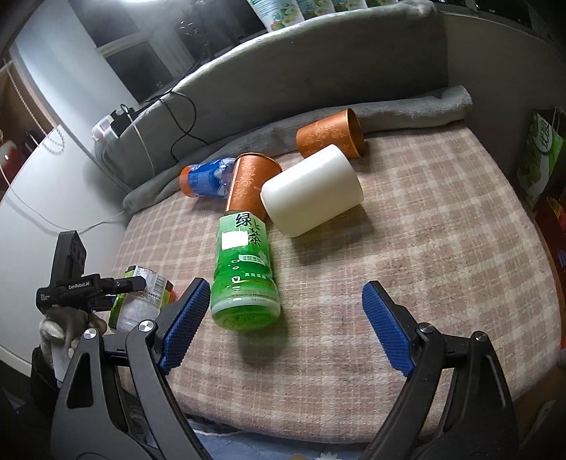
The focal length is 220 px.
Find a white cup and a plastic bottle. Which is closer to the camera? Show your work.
White cup: at (321, 187), depth ~ 20.6 cm
Plastic bottle: at (207, 179), depth ~ 31.9 cm
Depths: 20.6 < 31.9
Closer to the camera: white cup
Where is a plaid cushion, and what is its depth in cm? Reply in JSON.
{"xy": [441, 229], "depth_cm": 18.5}
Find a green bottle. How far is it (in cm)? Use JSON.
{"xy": [244, 296], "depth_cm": 16.8}
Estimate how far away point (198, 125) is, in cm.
37.5
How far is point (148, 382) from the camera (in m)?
0.043
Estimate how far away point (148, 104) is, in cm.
36.6
